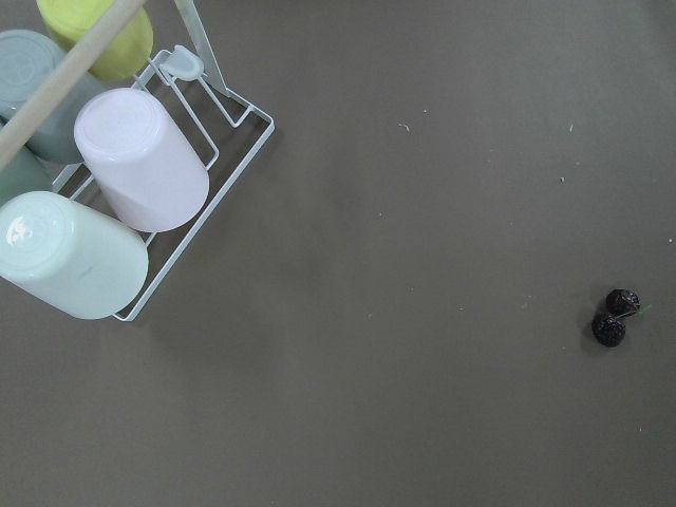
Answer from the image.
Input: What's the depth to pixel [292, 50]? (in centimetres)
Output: Approx. 49.0 cm
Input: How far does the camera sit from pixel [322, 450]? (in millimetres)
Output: Approx. 424 mm
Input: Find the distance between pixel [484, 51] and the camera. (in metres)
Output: Approx. 0.498 m
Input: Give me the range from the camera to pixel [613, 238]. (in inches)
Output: Approx. 18.4 in
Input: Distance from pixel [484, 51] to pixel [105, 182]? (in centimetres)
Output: Approx. 38.4 cm
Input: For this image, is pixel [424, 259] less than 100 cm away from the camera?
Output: Yes
